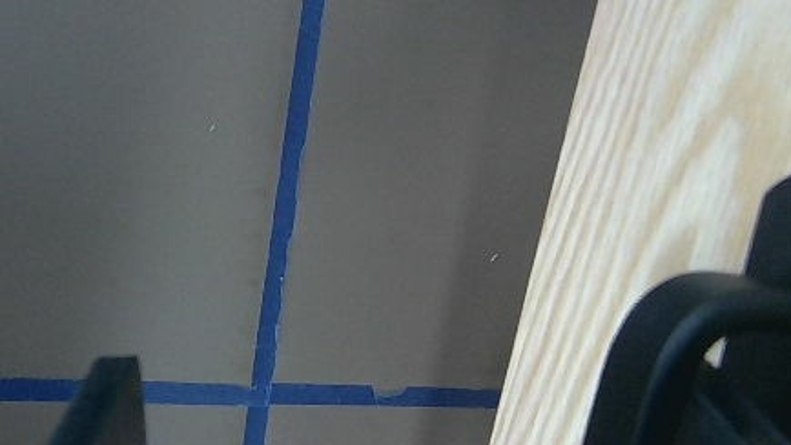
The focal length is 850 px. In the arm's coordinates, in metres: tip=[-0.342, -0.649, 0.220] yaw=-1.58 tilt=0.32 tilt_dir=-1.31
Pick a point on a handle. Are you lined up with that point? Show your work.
Handle: pixel (649, 429)
Going straight down, the gripper lands at: (218, 206)
Offset right in the picture ≈ 0.026 m
Offset up in the picture ≈ 0.002 m
Picture right, in the arm's axes = (cos(yaw), sin(yaw)) = (cos(-1.58), sin(-1.58)) = (-0.009, -1.000)
Picture up, in the arm's axes = (-sin(yaw), cos(yaw)) = (1.000, -0.009)
Move = offset right × picture right + offset up × picture up = 0.026 × (-0.009, -1.000) + 0.002 × (1.000, -0.009) = (0.002, -0.026) m
Goal = tip + move = (-0.342, -0.649) + (0.002, -0.026) = (-0.340, -0.675) m
Distance to move = √(0.002² + (-0.026)²) = 0.026 m
Lined up (within 0.02 m)? 0.026 ≥ 0.02, so no
